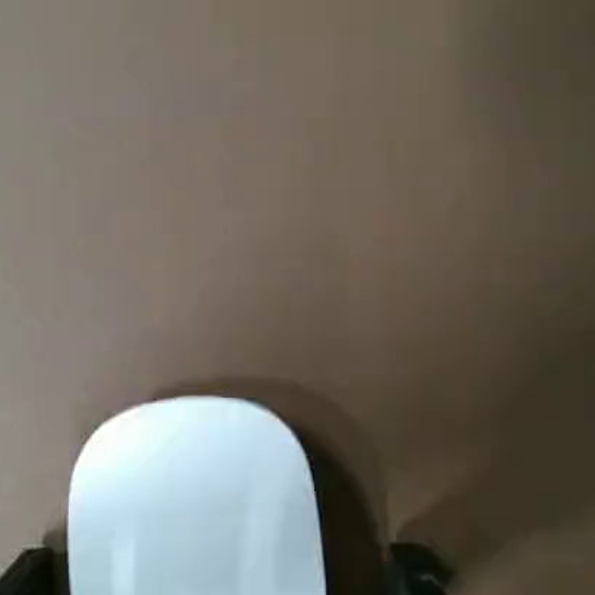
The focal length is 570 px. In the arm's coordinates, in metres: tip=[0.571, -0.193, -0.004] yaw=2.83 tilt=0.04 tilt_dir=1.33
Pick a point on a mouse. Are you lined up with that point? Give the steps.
Mouse: at (195, 554)
Going straight down, the gripper lands at: (226, 551)
Offset right in the image ≈ -0.005 m
Offset up in the image ≈ 0.013 m
Image right, in the arm's axes = (cos(yaw), sin(yaw)) = (cos(2.83), sin(2.83)) = (-0.952, 0.307)
Image up, in the arm's axes = (-sin(yaw), cos(yaw)) = (-0.307, -0.952)
Move = offset right × image right + offset up × image up = -0.005 × (-0.952, 0.307) + 0.013 × (-0.307, -0.952) = (0.001, -0.014) m
Target = tip + move = (0.571, -0.193) + (0.001, -0.014) = (0.572, -0.207) m
Distance to move = √(0.001² + (-0.014)²) = 0.014 m
Lined up (within 0.02 m)? 0.014 < 0.02, so yes
